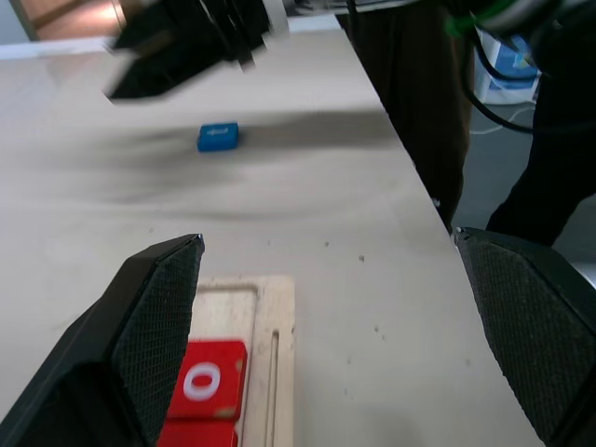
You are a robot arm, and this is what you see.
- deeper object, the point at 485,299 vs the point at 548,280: the point at 485,299
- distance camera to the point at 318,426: 0.134 m
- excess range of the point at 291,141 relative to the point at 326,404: 0.153 m
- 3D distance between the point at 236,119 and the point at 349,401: 0.264 m
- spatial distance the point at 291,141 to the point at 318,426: 0.215 m
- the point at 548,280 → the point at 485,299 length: 0.023 m
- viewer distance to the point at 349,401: 0.140 m
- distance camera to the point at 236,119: 0.331 m
